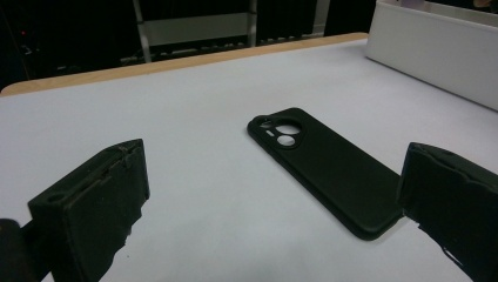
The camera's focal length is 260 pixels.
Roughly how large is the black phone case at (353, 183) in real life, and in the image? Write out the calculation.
Real size ~ 16.3 cm
Edge pixels: (277, 111), (395, 223)
Size in pixels = sqrt((395 - 277)**2 + (223 - 111)**2) = 163 px
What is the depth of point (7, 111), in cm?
29.5
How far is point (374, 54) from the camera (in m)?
0.460
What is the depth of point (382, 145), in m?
0.272
